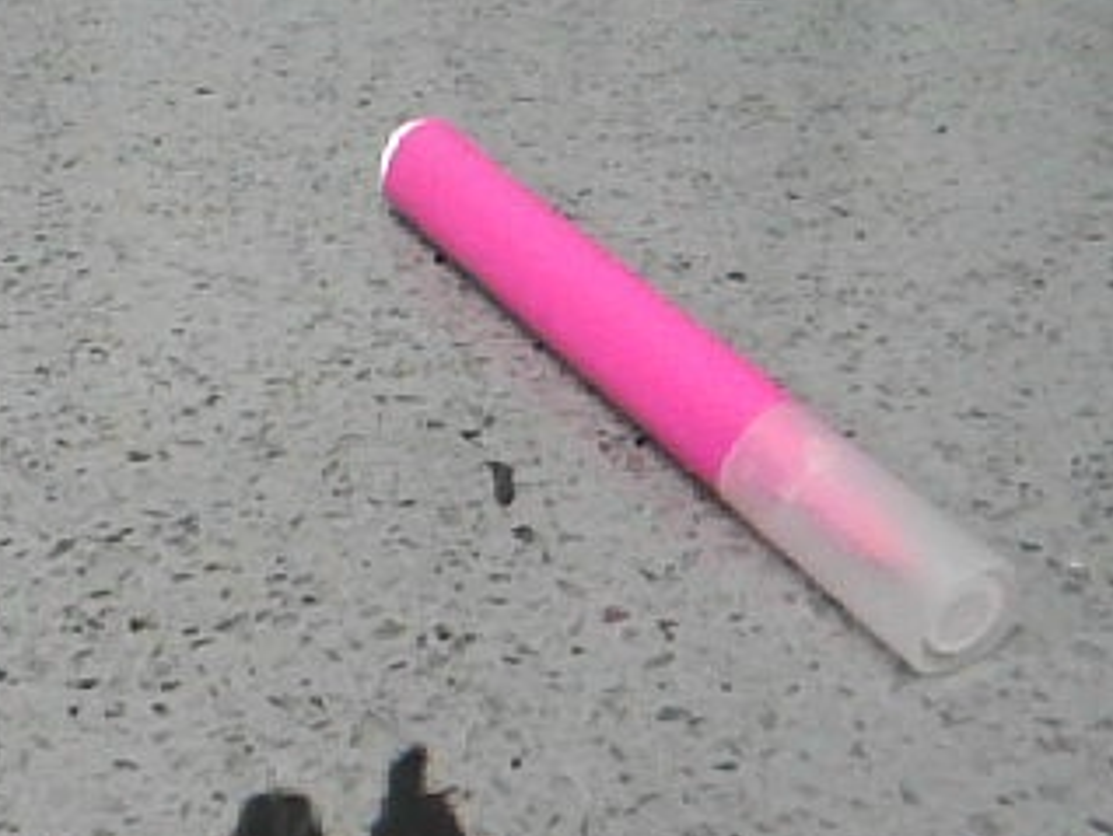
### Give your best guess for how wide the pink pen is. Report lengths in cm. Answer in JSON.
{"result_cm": 1.5}

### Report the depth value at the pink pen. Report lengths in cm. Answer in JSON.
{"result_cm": 19.3}

